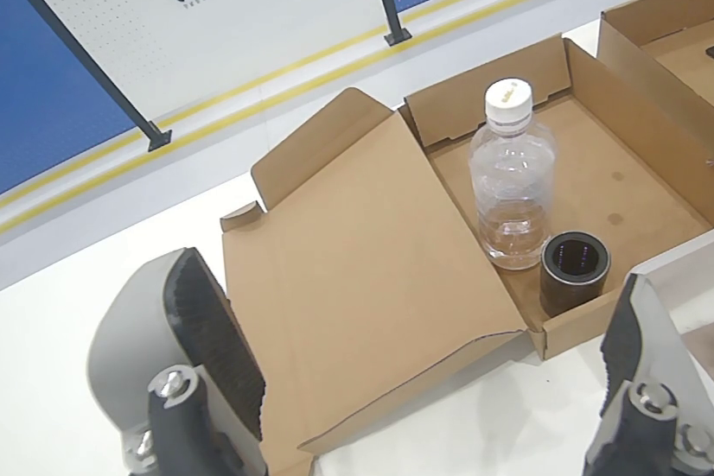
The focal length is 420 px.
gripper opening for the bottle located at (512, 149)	6.0cm
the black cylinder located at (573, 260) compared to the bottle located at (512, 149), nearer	The bottle
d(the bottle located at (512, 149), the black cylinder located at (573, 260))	11.0cm
